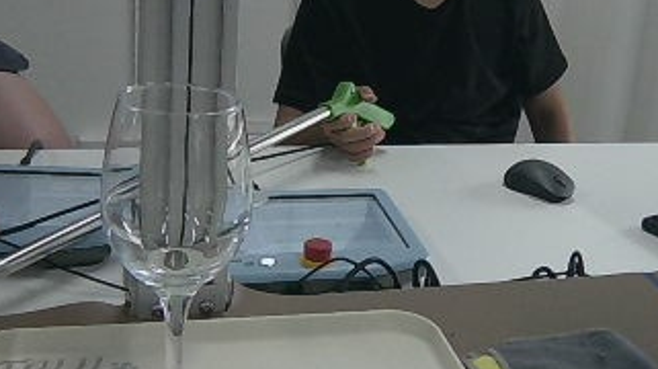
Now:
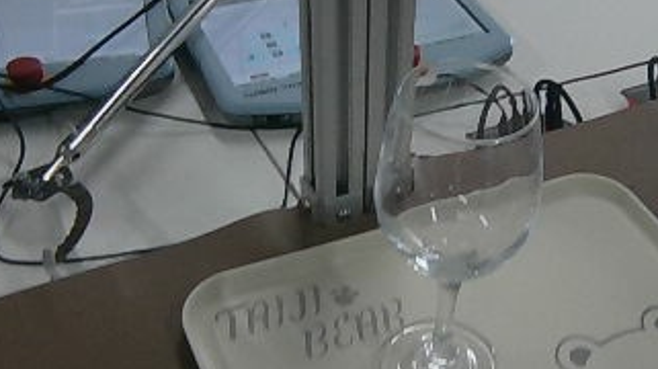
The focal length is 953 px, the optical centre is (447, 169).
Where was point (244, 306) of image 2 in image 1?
[26, 362]
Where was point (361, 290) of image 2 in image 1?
[141, 366]
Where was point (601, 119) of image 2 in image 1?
[449, 287]
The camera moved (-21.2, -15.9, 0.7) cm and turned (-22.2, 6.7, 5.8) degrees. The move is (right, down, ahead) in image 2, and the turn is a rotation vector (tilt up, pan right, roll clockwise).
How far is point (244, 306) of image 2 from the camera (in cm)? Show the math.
In image 1: (26, 362)
Lens distortion: small
Corrected for the turn = (26, 362) rotated by (22.2, -6.7, -5.8) degrees = (-106, 39)
Shift in x = -106 - 244 = -350 px
Pixels from centre = -106 - 447 = -553 px
Depth = (focal length * move right - pixels from centre * move ahead) / shift = (953 * (-21.2) - (-553) * 0.7) / (-350) = (-20203.6 - (-387.1)) / (-350) = -19816.5 / (-350) = 56.6 cm
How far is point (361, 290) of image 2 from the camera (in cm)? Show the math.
In image 1: (141, 366)
Lens distortion: small
Corrected for the turn = (141, 366) rotated by (22.2, -6.7, -5.8) degrees = (19, 30)
Shift in x = 19 - 361 = -342 px
Pixels from centre = 19 - 447 = -428 px
Depth = (focal length * move right - pixels from centre * move ahead) / shift = (953 * (-21.2) - (-428) * 0.7) / (-342) = (-20203.6 - (-299.6)) / (-342) = -19904 / (-342) = 58.2 cm
